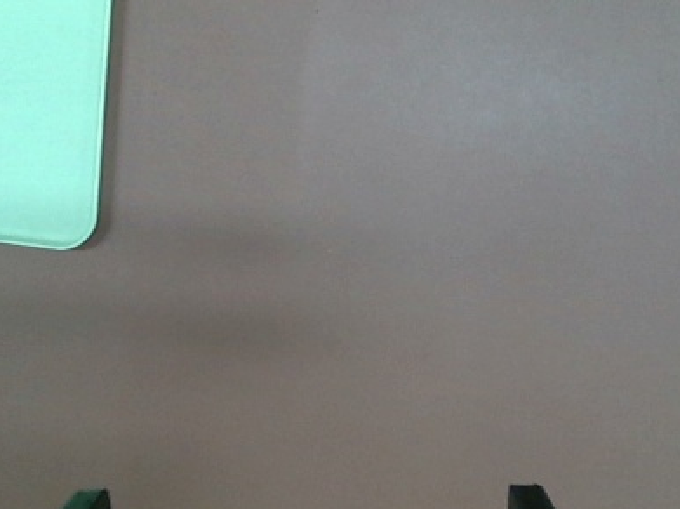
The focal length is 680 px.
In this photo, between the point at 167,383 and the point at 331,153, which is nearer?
the point at 331,153

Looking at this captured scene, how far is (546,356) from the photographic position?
634 millimetres

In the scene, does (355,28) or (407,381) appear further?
(407,381)

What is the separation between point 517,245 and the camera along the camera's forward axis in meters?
0.619

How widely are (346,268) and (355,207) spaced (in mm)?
57

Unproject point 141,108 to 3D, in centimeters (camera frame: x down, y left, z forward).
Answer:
(-13.2, 17.9, 61.2)

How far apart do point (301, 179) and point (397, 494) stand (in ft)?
1.054

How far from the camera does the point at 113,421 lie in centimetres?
66.0

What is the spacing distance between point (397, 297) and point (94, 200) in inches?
11.56

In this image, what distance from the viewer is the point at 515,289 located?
62.5 centimetres

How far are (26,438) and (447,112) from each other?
1.686ft

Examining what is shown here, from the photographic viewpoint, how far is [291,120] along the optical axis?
0.609 m

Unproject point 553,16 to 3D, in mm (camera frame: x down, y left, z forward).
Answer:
(-210, -188, 585)

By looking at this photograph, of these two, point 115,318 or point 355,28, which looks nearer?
point 355,28

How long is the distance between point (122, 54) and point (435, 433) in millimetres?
457

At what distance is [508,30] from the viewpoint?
0.589m

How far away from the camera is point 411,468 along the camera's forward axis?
25.85 inches

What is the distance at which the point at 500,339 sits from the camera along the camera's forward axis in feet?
2.077

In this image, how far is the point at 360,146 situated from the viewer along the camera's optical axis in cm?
61.0

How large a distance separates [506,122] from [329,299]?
0.752ft

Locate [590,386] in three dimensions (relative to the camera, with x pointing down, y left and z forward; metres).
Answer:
(0.127, -0.240, 0.637)
